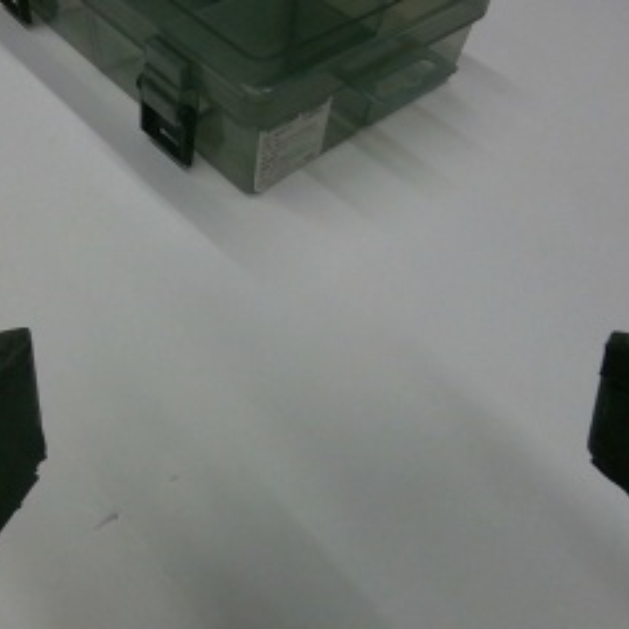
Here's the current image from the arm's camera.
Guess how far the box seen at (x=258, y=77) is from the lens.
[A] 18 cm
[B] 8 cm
A
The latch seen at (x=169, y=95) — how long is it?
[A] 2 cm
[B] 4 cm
B
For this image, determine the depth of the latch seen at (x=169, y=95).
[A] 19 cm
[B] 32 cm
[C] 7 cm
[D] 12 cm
A
